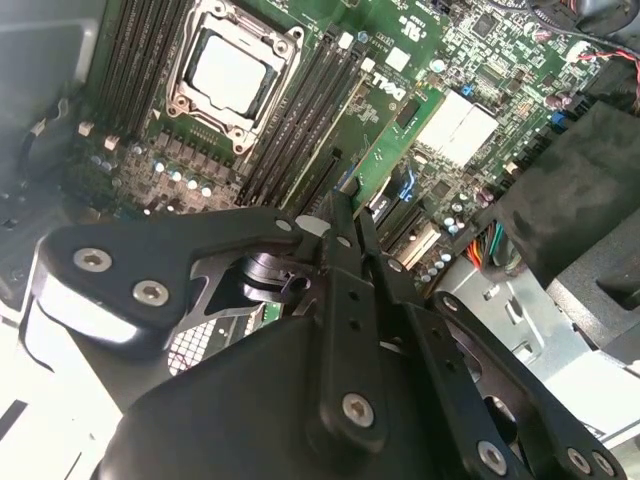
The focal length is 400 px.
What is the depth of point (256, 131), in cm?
30.2
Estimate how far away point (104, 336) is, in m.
0.071
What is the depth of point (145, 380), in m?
0.071
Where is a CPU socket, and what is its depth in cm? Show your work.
Pixel: (234, 69)
Opposite edges: (178, 58), (281, 95)
Span in pixels = sqrt((281 - 178)^2 + (95 - 58)^2) = 109 px
Real span: about 7.5 cm
Distance from the camera = focal length * real span / span in pixels = 400 * 7.5 / 109 = 27.5 cm
